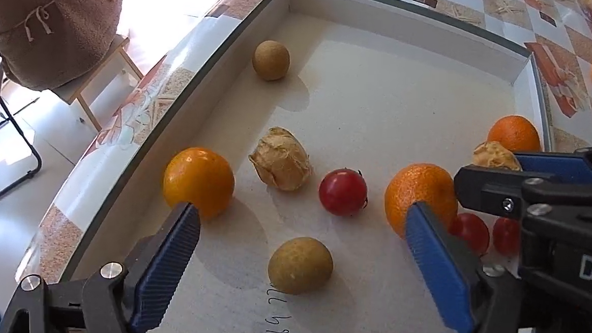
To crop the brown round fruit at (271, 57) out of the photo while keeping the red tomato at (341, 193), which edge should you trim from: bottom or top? top
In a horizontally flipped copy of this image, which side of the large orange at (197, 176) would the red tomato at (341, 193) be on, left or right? left
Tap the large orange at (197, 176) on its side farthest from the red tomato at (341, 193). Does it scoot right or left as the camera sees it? right
